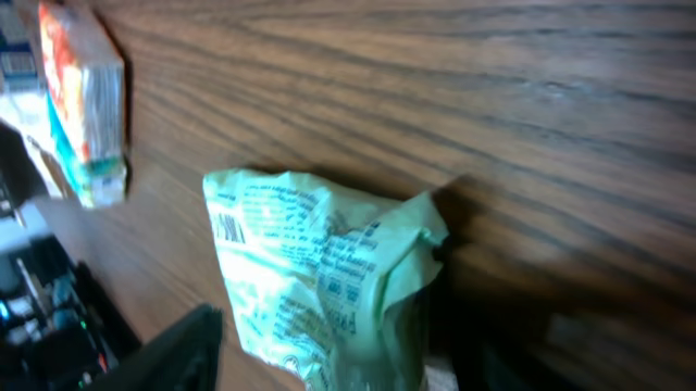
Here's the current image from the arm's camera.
**Question:** How much more must the gripper move forward for its fingers to be level with the white barcode label seen at (228, 232)?
**Answer:** Estimated 3.5 centimetres.

**Question:** Tell me the up/down offset of the white barcode label seen at (228, 232) relative to the end effector's line of sight in the wrist image.
**Answer:** You need 0.7 centimetres up.

**Question:** What translation, sideways and vertical only, points the jaws at the teal packet seen at (356, 272)?
**Answer:** 0.2 centimetres to the right and 2.9 centimetres up to line up with the teal packet seen at (356, 272).

